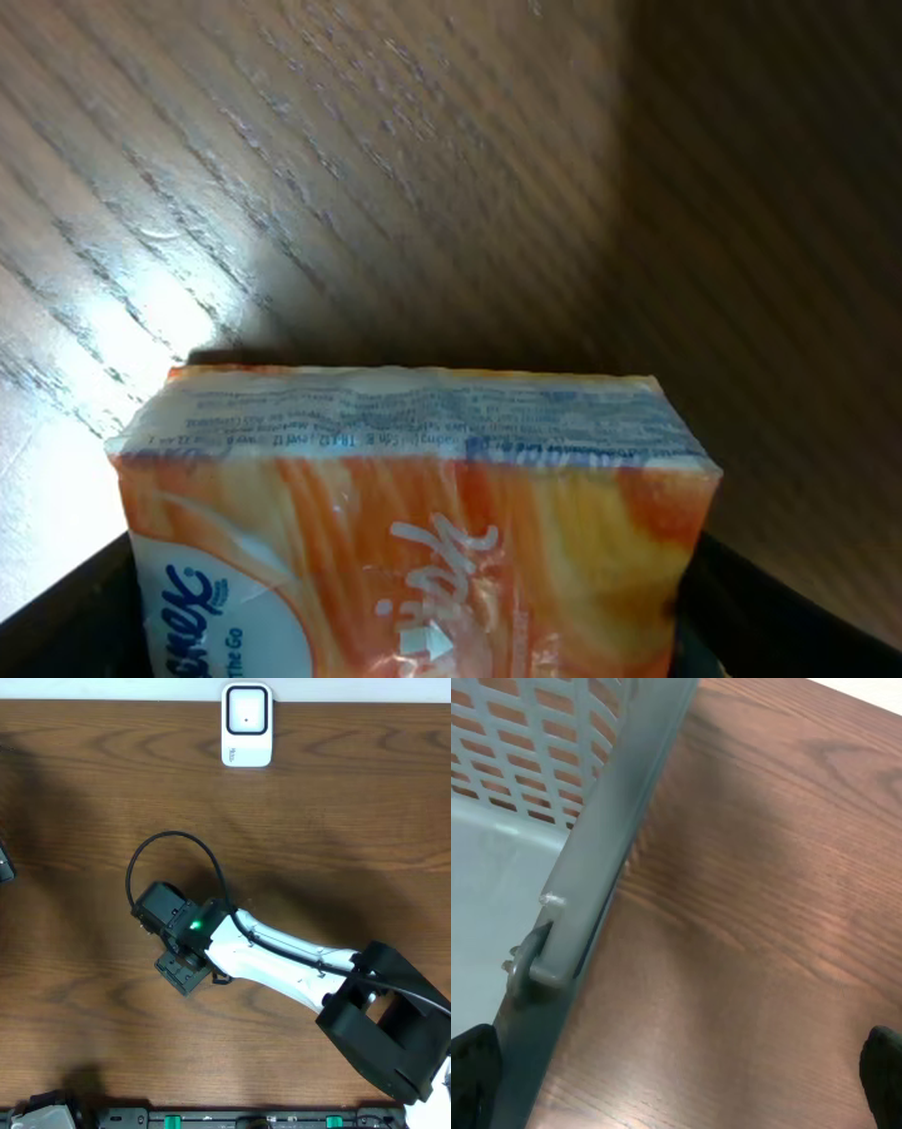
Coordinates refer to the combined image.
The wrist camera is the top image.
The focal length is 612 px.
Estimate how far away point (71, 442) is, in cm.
9.9
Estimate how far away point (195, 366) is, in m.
0.093
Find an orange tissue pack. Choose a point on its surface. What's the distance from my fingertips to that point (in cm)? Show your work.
Where the fingertips would meet: at (385, 560), depth: about 9.5 cm
Orange tissue pack: at (411, 500), depth: about 6.8 cm
Forward = object depth - fingertip depth = 6.8 - 9.5 = -2.7 cm
Right of the fingertips: about 0.3 cm
Down from the fingertips: about -1.7 cm
Distance = sqrt(forward^2 + right^2 + down^2) = sqrt((-2.7)^2 + 0.3^2 + (-1.7)^2) = 3.2 cm
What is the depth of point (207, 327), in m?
0.094
